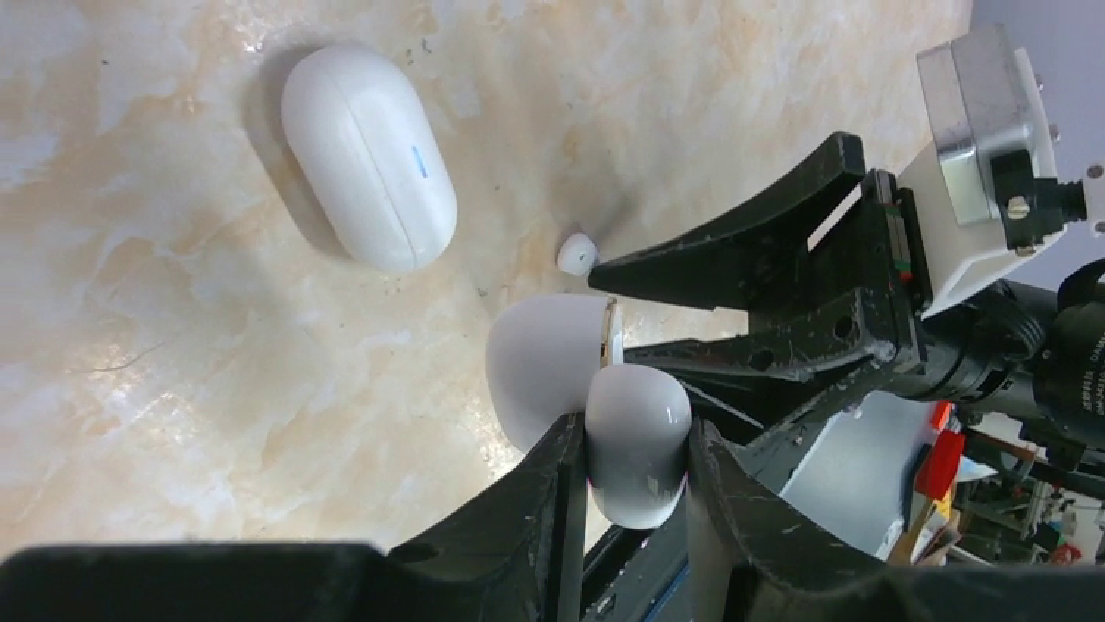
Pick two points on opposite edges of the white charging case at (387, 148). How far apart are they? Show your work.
Real span ≈ 3.8 cm
Opposite edges: (313, 188), (429, 127)
Span in the image = sqrt((429 - 313)^2 + (188 - 127)^2) = 131 px
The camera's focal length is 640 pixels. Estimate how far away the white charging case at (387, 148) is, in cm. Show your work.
Depth = focal length * real span / span in the image = 640 * 3.8 / 131 = 18.6 cm
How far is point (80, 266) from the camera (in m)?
0.154
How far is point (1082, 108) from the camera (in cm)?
63.6
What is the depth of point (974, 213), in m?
0.181
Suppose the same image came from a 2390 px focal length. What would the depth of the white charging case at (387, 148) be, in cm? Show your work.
Depth = focal length * real span / span in the image = 2390 * 3.8 / 131 = 69.3 cm
